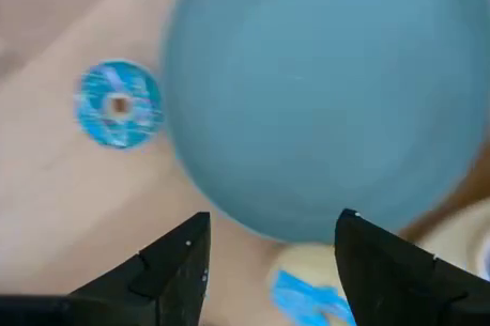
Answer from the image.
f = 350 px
Question: alignment move for the blue plate at column 334, row 89?
Options: left by 5.0 centimeters / down by 2.9 centimeters | right by 5.0 centimeters / down by 2.9 centimeters | left by 5.0 centimeters / up by 2.9 centimeters | right by 5.0 centimeters / up by 2.9 centimeters
Answer: right by 5.0 centimeters / up by 2.9 centimeters

Question: What's the approach-axis offset to the blue plate at column 334, row 89 from the fingertips?
Options: 10.9 centimeters | 7.4 centimeters
Answer: 10.9 centimeters

